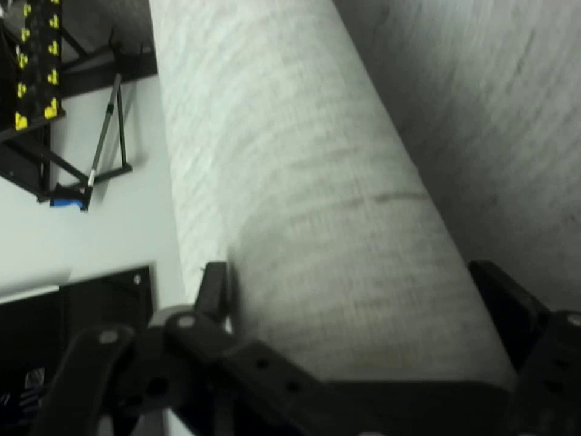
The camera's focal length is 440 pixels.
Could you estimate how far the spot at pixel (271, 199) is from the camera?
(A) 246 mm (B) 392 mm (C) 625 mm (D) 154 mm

(D)

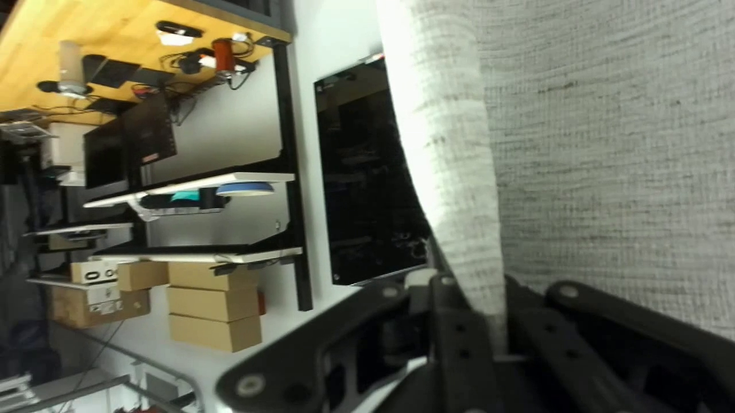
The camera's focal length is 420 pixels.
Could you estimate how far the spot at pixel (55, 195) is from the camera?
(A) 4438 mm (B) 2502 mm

(A)

